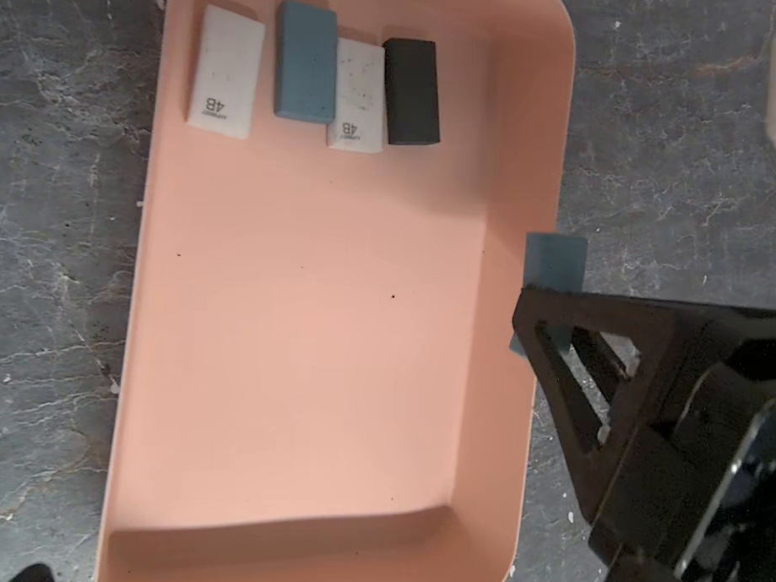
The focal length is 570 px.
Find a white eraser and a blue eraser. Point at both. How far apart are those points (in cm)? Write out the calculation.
White eraser: pixel (234, 35), depth ≈ 22.4 cm
Blue eraser: pixel (306, 27), depth ≈ 23.7 cm
Difference across the image ≈ 2.9 cm
Depth difference = 23.7 - 22.4 = 1.3 cm
Straight-line distance = sqrt(difference across the image^2 + depth difference^2) = sqrt(2.9^2 + 1.3^2) = 3.2 cm
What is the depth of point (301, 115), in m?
0.240
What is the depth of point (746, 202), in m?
0.410
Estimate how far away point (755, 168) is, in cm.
41.2
